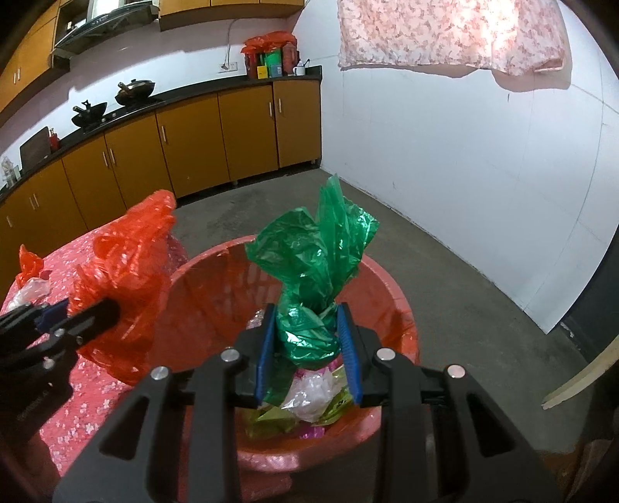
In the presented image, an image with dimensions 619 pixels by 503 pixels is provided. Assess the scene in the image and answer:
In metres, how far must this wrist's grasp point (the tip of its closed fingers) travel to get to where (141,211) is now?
0.142

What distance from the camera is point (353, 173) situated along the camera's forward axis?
1542 mm

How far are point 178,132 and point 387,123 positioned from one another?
1.260 m

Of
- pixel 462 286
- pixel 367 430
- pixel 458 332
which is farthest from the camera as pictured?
pixel 462 286

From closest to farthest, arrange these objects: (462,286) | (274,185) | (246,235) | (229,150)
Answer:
(462,286) → (246,235) → (229,150) → (274,185)

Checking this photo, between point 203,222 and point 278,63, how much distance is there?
138.3cm

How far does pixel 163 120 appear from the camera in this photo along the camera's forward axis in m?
1.110

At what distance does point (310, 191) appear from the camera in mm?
1552

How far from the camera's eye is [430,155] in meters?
0.948

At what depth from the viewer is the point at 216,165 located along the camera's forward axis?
1471 mm

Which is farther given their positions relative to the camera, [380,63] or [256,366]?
[380,63]

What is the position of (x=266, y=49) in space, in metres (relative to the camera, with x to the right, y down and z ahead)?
(-0.331, -1.602, 1.352)

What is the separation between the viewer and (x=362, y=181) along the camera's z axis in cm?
148.5

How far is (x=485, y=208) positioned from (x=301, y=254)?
1017mm

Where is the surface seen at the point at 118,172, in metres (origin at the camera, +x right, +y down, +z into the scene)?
(-1.235, -0.520, 1.117)

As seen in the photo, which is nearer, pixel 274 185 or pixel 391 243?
pixel 391 243

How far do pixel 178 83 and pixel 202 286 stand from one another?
79.07 inches

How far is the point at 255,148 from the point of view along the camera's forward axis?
1.538 metres

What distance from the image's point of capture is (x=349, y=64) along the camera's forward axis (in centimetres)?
108.8

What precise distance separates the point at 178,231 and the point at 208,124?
2.333 ft

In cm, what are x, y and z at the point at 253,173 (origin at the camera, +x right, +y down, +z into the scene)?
(-39.7, -57.9, 164.7)

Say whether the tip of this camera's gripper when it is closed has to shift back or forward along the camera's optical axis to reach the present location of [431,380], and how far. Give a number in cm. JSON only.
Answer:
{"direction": "back", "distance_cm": 6.4}

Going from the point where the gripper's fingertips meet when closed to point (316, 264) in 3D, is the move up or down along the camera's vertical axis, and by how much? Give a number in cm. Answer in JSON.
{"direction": "up", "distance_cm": 3.1}

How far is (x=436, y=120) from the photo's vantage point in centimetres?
82.8

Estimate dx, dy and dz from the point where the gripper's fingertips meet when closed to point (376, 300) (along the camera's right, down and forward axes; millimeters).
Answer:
(77, 18, 133)

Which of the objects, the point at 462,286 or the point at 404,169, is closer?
the point at 462,286

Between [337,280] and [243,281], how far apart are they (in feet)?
0.796
